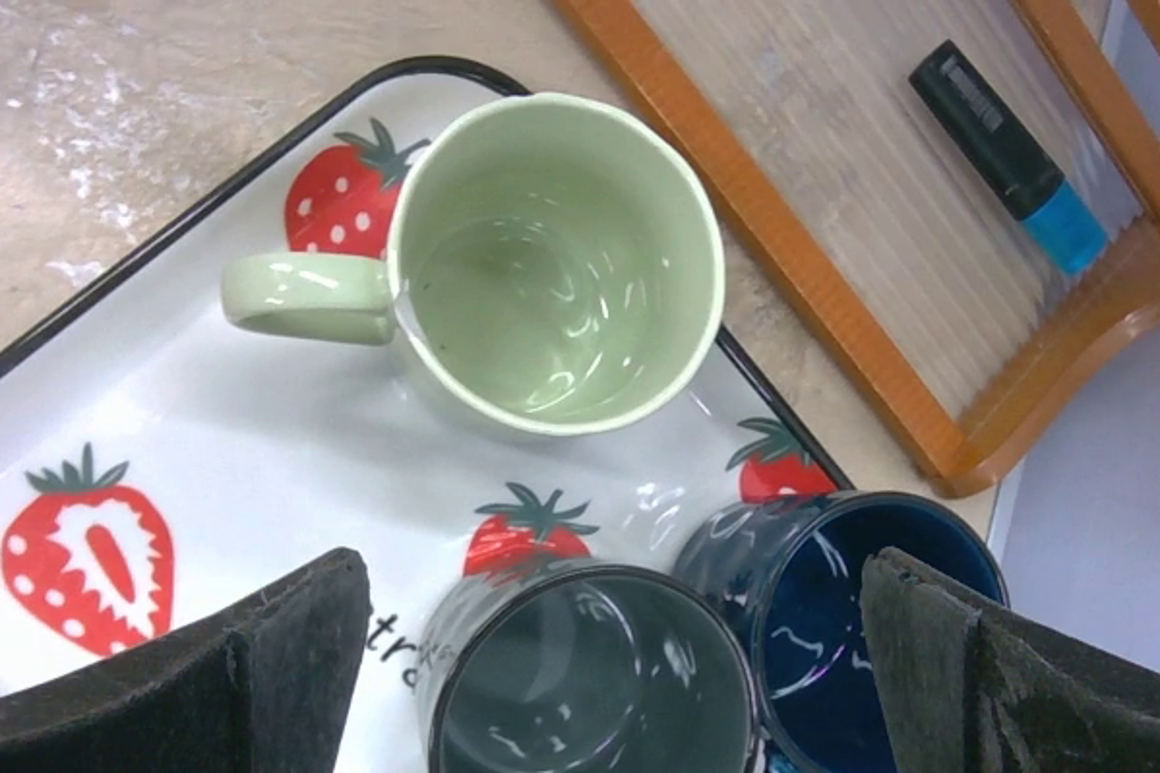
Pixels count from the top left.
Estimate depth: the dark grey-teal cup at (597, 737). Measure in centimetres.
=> Its depth is about 29.9 centimetres.
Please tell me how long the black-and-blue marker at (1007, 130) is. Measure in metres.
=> Around 0.107 metres, longest side.
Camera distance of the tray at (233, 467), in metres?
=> I'd estimate 0.268 metres.
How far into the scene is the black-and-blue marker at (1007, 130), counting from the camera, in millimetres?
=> Maybe 326 millimetres.
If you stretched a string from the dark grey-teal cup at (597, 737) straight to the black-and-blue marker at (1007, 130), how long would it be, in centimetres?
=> I'd say 27.9 centimetres.
